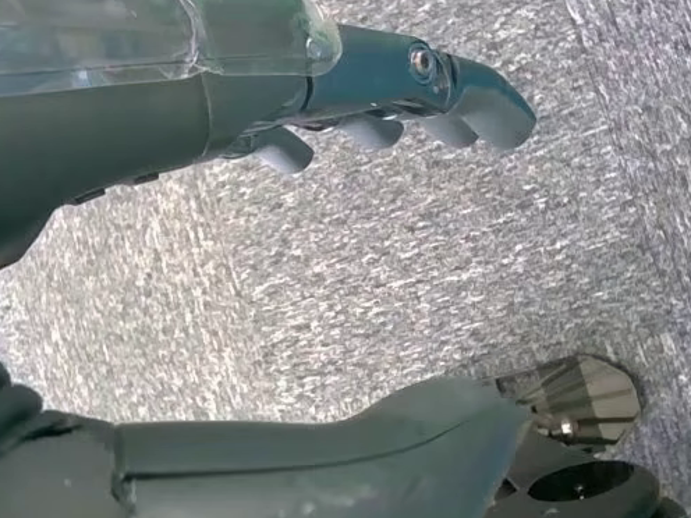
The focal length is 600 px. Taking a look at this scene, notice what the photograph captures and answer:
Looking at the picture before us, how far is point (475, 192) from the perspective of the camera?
548 millimetres

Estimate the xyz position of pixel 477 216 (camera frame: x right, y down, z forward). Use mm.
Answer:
(123, -39, 549)

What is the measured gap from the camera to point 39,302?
791 millimetres

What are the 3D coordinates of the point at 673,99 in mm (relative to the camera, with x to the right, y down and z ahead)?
(271, -132, 474)

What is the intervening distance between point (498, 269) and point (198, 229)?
0.338 m

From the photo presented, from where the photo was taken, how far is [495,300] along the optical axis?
1.789ft

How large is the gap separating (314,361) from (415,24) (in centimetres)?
35.0

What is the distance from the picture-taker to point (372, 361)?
1.971 feet

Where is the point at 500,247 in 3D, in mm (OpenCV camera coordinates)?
(143, -11, 541)

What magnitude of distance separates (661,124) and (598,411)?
0.248 m

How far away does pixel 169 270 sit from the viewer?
2.323 feet

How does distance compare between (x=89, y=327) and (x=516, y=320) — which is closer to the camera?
(x=516, y=320)

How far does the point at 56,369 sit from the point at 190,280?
24.5cm

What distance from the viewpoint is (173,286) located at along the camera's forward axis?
706mm

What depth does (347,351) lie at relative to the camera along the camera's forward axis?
2.012 ft

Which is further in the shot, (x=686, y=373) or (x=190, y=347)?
(x=190, y=347)

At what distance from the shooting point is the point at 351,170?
60.1 centimetres

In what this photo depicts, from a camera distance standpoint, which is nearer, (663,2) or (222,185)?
(663,2)

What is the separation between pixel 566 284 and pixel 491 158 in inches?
5.22

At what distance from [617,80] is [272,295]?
1.294 ft

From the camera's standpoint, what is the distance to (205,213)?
68.0 centimetres
